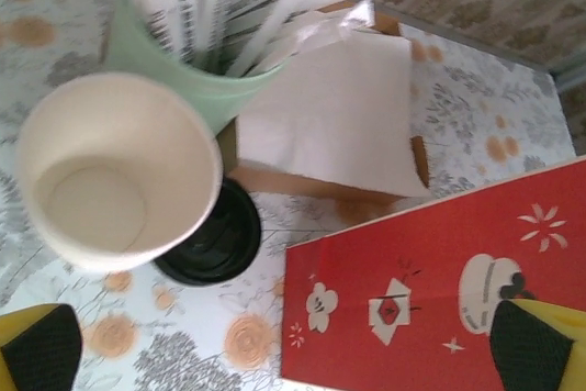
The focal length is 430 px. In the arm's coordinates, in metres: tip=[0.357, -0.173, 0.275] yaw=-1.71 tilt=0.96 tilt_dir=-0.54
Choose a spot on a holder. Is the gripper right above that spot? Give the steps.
Holder: pixel (169, 66)
Going straight down, the gripper lands at: (108, 340)
Error right in the image ≈ -0.010 m (as if seen from straight overhead; perspective puts the point's pixel right of the landing spot)
Error up in the image ≈ 0.131 m
Image right, in the arm's axes = (cos(yaw), sin(yaw)) = (cos(-1.71), sin(-1.71)) = (-0.139, -0.990)
Image up, in the arm's axes = (-sin(yaw), cos(yaw)) = (0.990, -0.139)
Move = error right × image right + error up × image up = -0.010 × (-0.139, -0.990) + 0.131 × (0.990, -0.139) = (0.131, -0.008) m
Goal = tip + move = (0.357, -0.173) + (0.131, -0.008) = (0.488, -0.181) m
Length of the move = √(0.131² + (-0.008)²) = 0.131 m
Lined up (within 0.02 m)? 0.131 ≥ 0.02, so no
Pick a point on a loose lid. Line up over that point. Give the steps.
Loose lid: pixel (210, 245)
Going straight down, the gripper lands at: (108, 340)
Error right in the image ≈ 0.064 m
Error up in the image ≈ 0.071 m
Image right, in the arm's axes = (cos(yaw), sin(yaw)) = (cos(-1.71), sin(-1.71)) = (-0.139, -0.990)
Image up, in the arm's axes = (-sin(yaw), cos(yaw)) = (0.990, -0.139)
Move = error right × image right + error up × image up = 0.064 × (-0.139, -0.990) + 0.071 × (0.990, -0.139) = (0.061, -0.073) m
Goal = tip + move = (0.357, -0.173) + (0.061, -0.073) = (0.418, -0.246) m
Length of the move = √(0.061² + (-0.073)²) = 0.095 m
Lined up before the move (within 0.02 m)? 0.095 ≥ 0.02, so no
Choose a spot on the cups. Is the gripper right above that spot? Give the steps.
Cups: pixel (121, 181)
Going straight down, the gripper lands at: (108, 340)
Error right in the image ≈ -0.013 m (as if seen from straight overhead; perspective puts the point's pixel right of the landing spot)
Error up in the image ≈ 0.100 m
Image right, in the arm's axes = (cos(yaw), sin(yaw)) = (cos(-1.71), sin(-1.71)) = (-0.139, -0.990)
Image up, in the arm's axes = (-sin(yaw), cos(yaw)) = (0.990, -0.139)
Move = error right × image right + error up × image up = -0.013 × (-0.139, -0.990) + 0.100 × (0.990, -0.139) = (0.101, -0.001) m
Goal = tip + move = (0.357, -0.173) + (0.101, -0.001) = (0.458, -0.174) m
Length of the move = √(0.101² + (-0.001)²) = 0.101 m
Lined up (within 0.02 m)? 0.101 ≥ 0.02, so no
